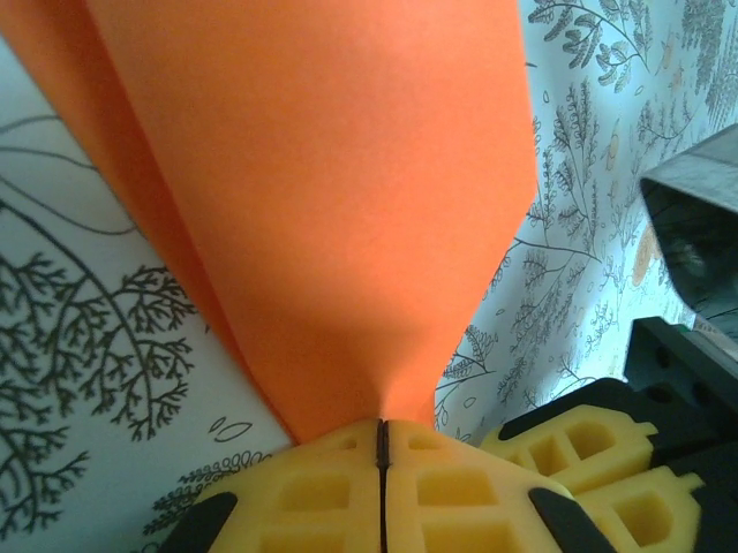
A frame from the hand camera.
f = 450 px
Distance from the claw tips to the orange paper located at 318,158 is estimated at 59 millimetres.
